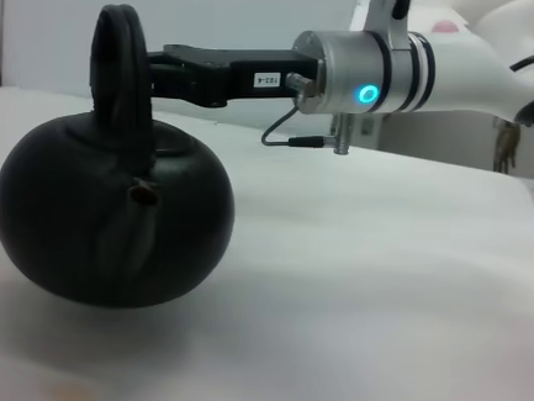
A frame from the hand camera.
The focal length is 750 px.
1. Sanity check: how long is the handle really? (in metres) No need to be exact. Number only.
0.07
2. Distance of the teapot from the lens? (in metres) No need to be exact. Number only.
0.35
